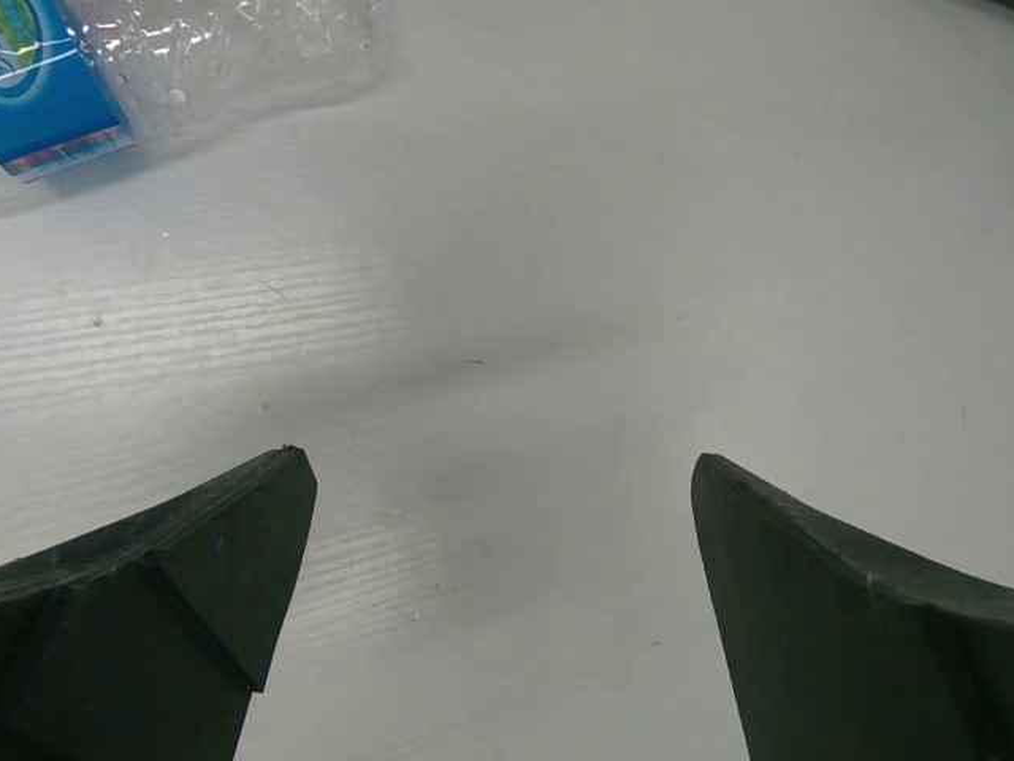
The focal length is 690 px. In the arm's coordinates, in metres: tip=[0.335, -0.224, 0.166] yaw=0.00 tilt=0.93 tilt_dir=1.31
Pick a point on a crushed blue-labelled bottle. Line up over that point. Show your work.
Crushed blue-labelled bottle: at (0, 91)
Spot straight below the gripper: (393, 425)
Gap right in the image ≈ -0.126 m
Gap up in the image ≈ 0.105 m
Image right, in the arm's axes = (cos(yaw), sin(yaw)) = (cos(0.00), sin(0.00)) = (1.000, 0.000)
Image up, in the arm's axes = (-sin(yaw), cos(yaw)) = (0.000, 1.000)
Move = gap right × image right + gap up × image up = -0.126 × (1.000, 0.000) + 0.105 × (0.000, 1.000) = (-0.126, 0.105) m
New position = tip + move = (0.335, -0.224) + (-0.126, 0.105) = (0.209, -0.119) m
Distance to move = √((-0.126)² + 0.105²) = 0.164 m
Lined up to begin with (within 0.02 m)? 0.164 ≥ 0.02, so no
